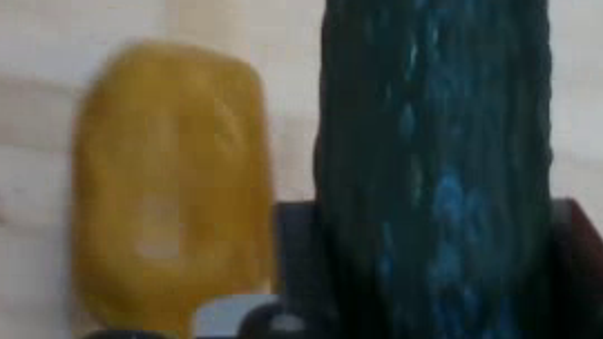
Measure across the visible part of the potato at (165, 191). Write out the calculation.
Physical span: about 5.6 cm
Endpoints: (72, 191), (273, 191)
Span in pixels = 273 - 72 = 201 px
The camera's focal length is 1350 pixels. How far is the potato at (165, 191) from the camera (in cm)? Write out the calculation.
Distance from the camera = focal length * physical span / span in pixels = 1350 * 5.6 / 201 = 37.6 cm
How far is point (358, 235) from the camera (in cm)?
15.4
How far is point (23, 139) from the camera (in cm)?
42.7
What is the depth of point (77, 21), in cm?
44.5
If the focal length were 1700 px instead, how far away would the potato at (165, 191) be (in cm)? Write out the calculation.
Distance from the camera = focal length * physical span / span in pixels = 1700 * 5.6 / 201 = 47.4 cm
